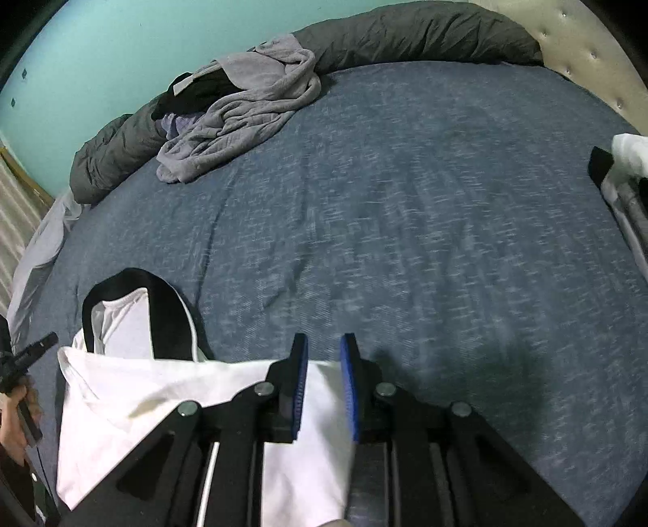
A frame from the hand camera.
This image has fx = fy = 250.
- Okay, the spot at pixel (465, 231) versus the spot at pixel (339, 217): which one's closer to the camera?
- the spot at pixel (465, 231)
- From where this photo was taken, how far away is the spot at pixel (297, 149) (inches)?
- about 13.5 inches
- What's the camera's distance to the spot at pixel (463, 145) (inches)?
- about 9.7 inches
- Compute the norm of the vector from the spot at pixel (260, 108) to the spot at pixel (410, 171). In inches, please.
- about 15.7 inches
- hey which is further back, the spot at pixel (410, 171) or the spot at pixel (260, 108)
- the spot at pixel (260, 108)
- Find the real distance, not the image one, between the spot at pixel (465, 231) and the spot at pixel (339, 217). In inches, please.
- about 4.6 inches
- If you stretched a string from the spot at pixel (297, 149) straight to the spot at pixel (463, 145), how long would it be (inches)?
- about 9.4 inches
